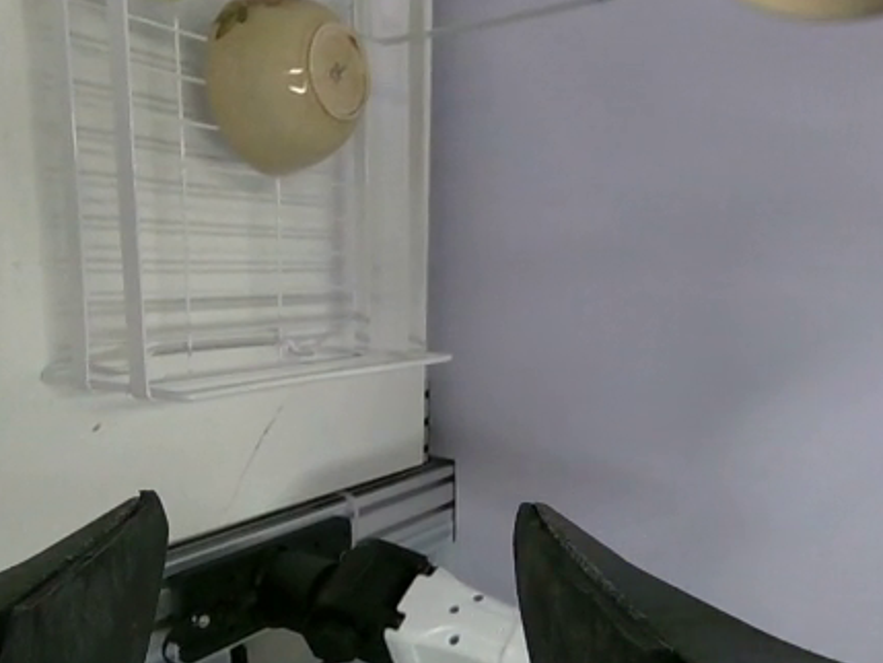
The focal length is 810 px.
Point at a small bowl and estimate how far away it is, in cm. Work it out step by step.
Position in the image: (287, 64)
Edge pixels: (206, 84), (369, 84)
Apparent span = 369 - 206 = 163 px
Actual span: about 10.6 cm
Distance = focal length * actual span / apparent span = 810 * 10.6 / 163 = 52.7 cm
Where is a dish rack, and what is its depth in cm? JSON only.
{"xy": [223, 278], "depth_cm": 59.6}
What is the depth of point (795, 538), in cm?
69.5
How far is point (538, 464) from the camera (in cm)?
83.1
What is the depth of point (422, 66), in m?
0.599
